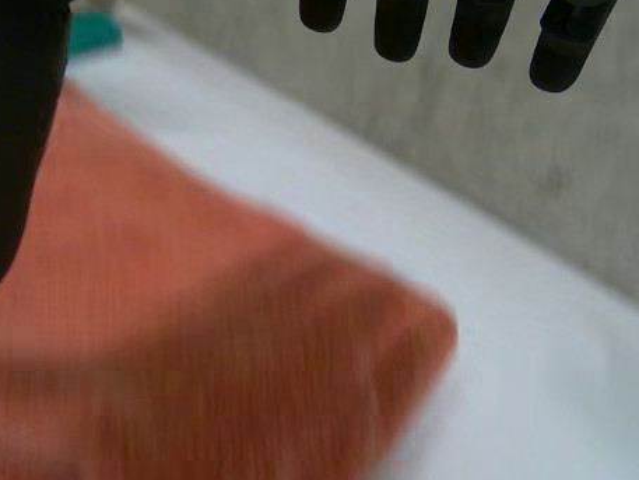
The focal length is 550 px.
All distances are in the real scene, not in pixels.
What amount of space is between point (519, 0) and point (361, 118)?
0.215 m

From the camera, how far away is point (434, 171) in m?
0.664

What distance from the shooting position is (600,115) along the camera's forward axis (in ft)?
1.879

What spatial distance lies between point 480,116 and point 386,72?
0.126 meters

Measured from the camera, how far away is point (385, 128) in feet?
2.246

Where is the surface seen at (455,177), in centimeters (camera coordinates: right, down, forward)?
(15.8, -7.3, 65.4)

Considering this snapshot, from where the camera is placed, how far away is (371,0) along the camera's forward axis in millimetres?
665

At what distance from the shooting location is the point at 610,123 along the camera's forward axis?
570 millimetres

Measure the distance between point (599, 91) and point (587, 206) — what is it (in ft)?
0.384

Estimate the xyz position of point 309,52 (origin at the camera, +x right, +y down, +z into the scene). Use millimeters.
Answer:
(-13, -241, 716)

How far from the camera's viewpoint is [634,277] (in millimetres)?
584

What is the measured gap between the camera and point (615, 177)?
57.5 cm

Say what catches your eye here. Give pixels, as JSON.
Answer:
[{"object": "towel", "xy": [165, 385]}]

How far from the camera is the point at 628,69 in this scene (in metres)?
0.554
